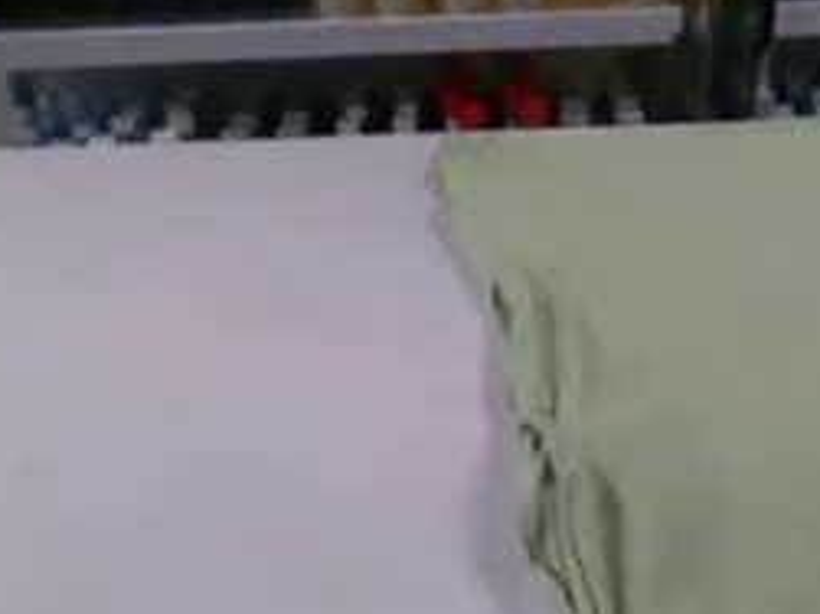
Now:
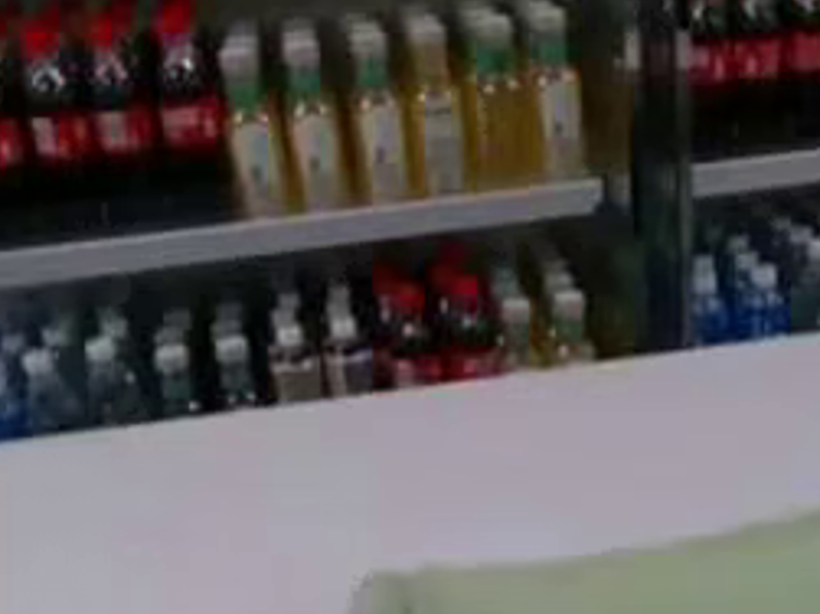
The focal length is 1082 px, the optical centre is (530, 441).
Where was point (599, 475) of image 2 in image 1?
[604, 214]
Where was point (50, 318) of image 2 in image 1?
[120, 109]
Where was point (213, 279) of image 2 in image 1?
[281, 83]
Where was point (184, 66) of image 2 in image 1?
out of view
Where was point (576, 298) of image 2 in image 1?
hidden
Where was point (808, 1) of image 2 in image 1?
out of view
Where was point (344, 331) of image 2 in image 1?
hidden
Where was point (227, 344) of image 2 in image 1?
hidden
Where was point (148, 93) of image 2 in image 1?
out of view
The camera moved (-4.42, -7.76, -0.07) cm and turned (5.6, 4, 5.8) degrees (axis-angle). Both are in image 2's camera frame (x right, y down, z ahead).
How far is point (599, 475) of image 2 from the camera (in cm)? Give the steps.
Same point in image 1: (604, 214)
Lens distortion: small
Corrected for the turn = (604, 214) rotated by (-5.6, -4, -5.8) degrees = (510, 320)
Parallax in y = 320 − 475 = -155 px
Pixels from centre = 320 − 441 = -121 px
Depth = (focal length × move down − pixels from centre × move ahead) / parallax = (1082 × (-7.76) − (-121) × (-0.07)) / (-155) = (-8396.32 − 8.47) / (-155) = -8404.79 / (-155) = 54.2 cm
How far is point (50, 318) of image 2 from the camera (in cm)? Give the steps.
Same point in image 1: (120, 109)
Lens distortion: small
Corrected for the turn = (120, 109) rotated by (-5.6, -4, -5.8) degrees = (15, 260)
Parallax in y = 260 − 318 = -58 px
Pixels from centre = 260 − 441 = -181 px
Depth = (focal length × move down − pixels from centre × move ahead) / parallax = (1082 × (-7.76) − (-181) × (-0.07)) / (-58) = (-8396.32 − 12.67) / (-58) = -8408.99 / (-58) = 145.0 cm
